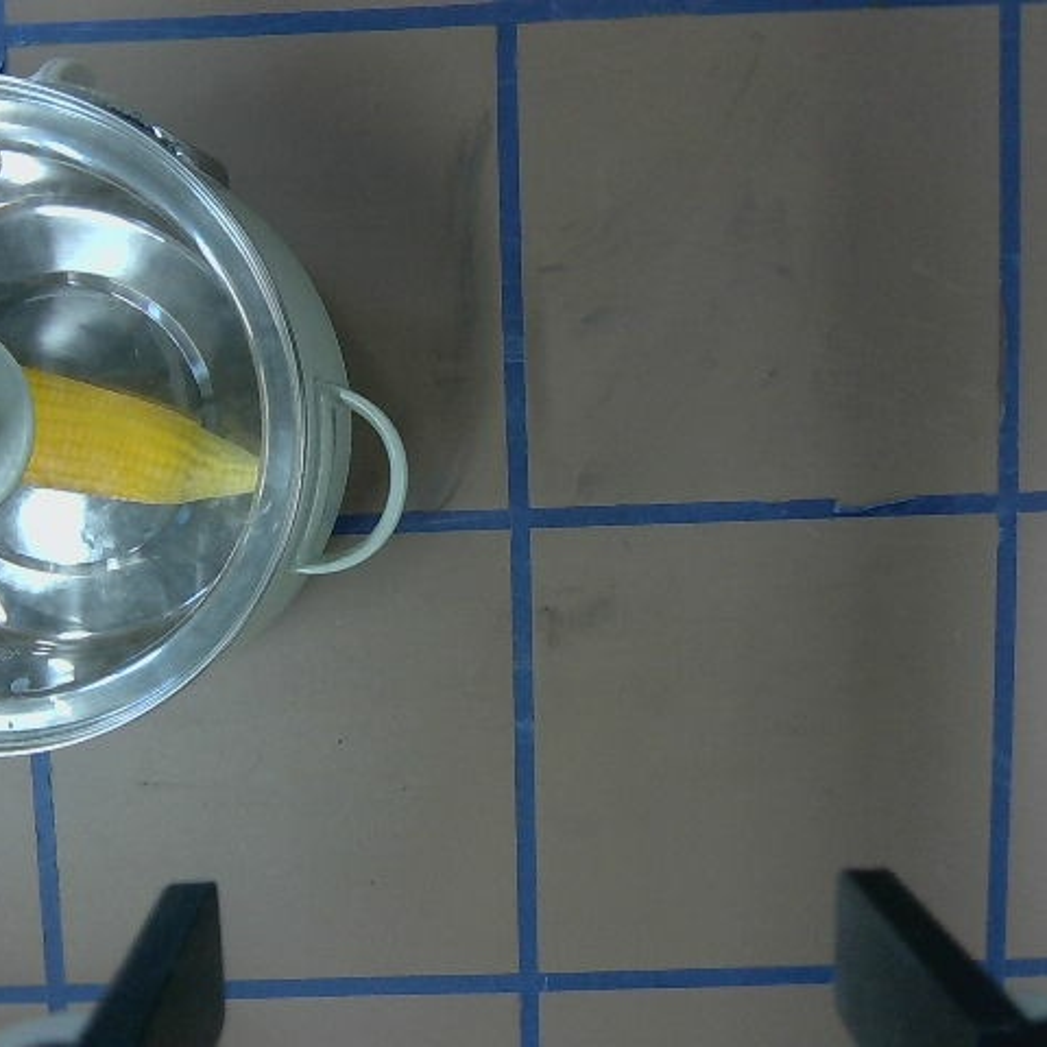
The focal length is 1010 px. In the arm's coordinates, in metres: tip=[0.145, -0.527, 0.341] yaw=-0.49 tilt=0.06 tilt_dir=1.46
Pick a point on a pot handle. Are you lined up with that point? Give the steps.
Pot handle: at (360, 404)
Going straight down, the gripper lands at: (489, 617)
Offset right in the image ≈ -0.050 m
Offset up in the image ≈ 0.098 m
Image right, in the arm's axes = (cos(yaw), sin(yaw)) = (cos(-0.49), sin(-0.49)) = (0.882, -0.471)
Image up, in the arm's axes = (-sin(yaw), cos(yaw)) = (0.471, 0.882)
Move = offset right × image right + offset up × image up = -0.050 × (0.882, -0.471) + 0.098 × (0.471, 0.882) = (0.002, 0.110) m
Goal = tip + move = (0.145, -0.527) + (0.002, 0.110) = (0.147, -0.417) m
Length of the move = √(0.002² + 0.110²) = 0.110 m
Lined up (within 0.02 m)? 0.110 ≥ 0.02, so no
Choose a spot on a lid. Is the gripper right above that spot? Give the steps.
Lid: at (7, 306)
Going straight down, the gripper lands at: (489, 617)
Offset right in the image ≈ -0.185 m
Offset up in the image ≈ 0.138 m
Image right, in the arm's axes = (cos(yaw), sin(yaw)) = (cos(-0.49), sin(-0.49)) = (0.882, -0.471)
Image up, in the arm's axes = (-sin(yaw), cos(yaw)) = (0.471, 0.882)
Move = offset right × image right + offset up × image up = -0.185 × (0.882, -0.471) + 0.138 × (0.471, 0.882) = (-0.098, 0.209) m
Goal = tip + move = (0.145, -0.527) + (-0.098, 0.209) = (0.047, -0.318) m
Length of the move = √((-0.098)² + 0.209²) = 0.231 m
Lined up (within 0.02 m)? 0.231 ≥ 0.02, so no
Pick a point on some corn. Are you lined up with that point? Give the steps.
Corn: at (107, 446)
Going straight down, the gripper lands at: (489, 617)
Offset right in the image ≈ -0.143 m
Offset up in the image ≈ 0.083 m
Image right, in the arm's axes = (cos(yaw), sin(yaw)) = (cos(-0.49), sin(-0.49)) = (0.882, -0.471)
Image up, in the arm's axes = (-sin(yaw), cos(yaw)) = (0.471, 0.882)
Move = offset right × image right + offset up × image up = -0.143 × (0.882, -0.471) + 0.083 × (0.471, 0.882) = (-0.087, 0.141) m
Goal = tip + move = (0.145, -0.527) + (-0.087, 0.141) = (0.058, -0.386) m
Length of the move = √((-0.087)² + 0.141²) = 0.166 m
Lined up (within 0.02 m)? 0.166 ≥ 0.02, so no
